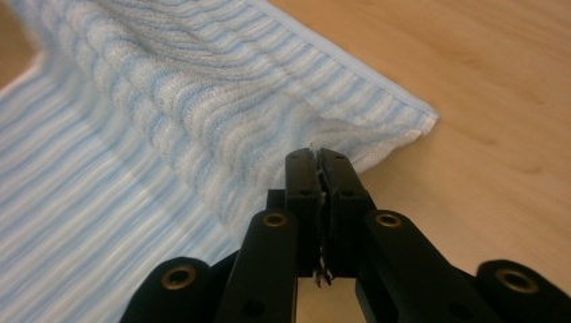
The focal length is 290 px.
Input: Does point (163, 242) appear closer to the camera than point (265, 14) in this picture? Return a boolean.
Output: True
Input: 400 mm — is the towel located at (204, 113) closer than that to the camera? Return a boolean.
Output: True
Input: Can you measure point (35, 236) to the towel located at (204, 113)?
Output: The vector from point (35, 236) to the towel located at (204, 113) has a length of 134 mm.
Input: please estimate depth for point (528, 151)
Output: Point (528, 151) has a depth from the camera of 214 mm.
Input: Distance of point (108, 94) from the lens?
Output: Point (108, 94) sits 214 mm from the camera.
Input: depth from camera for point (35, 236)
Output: The distance from the camera to point (35, 236) is 186 mm.
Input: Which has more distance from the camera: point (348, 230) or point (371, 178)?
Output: Between point (371, 178) and point (348, 230), the greater distance from the camera belongs to point (371, 178).
